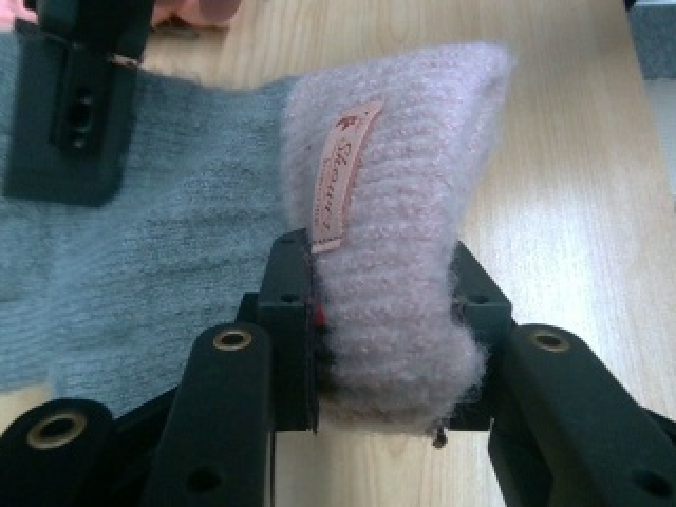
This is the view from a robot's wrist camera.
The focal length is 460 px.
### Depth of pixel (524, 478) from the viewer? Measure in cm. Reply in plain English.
Pixel (524, 478) appears at a camera distance of 7.0 centimetres.

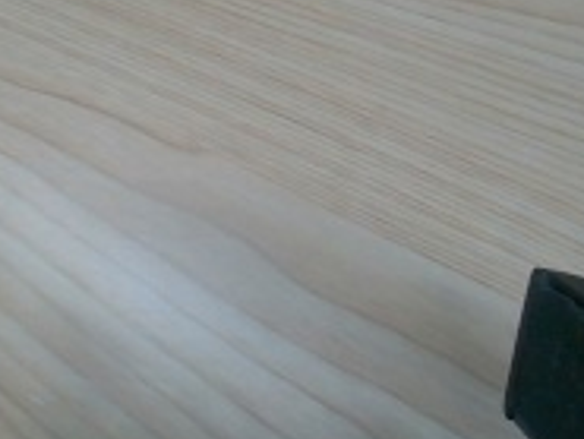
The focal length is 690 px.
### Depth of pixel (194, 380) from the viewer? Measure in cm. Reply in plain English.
Pixel (194, 380) appears at a camera distance of 12.7 centimetres.

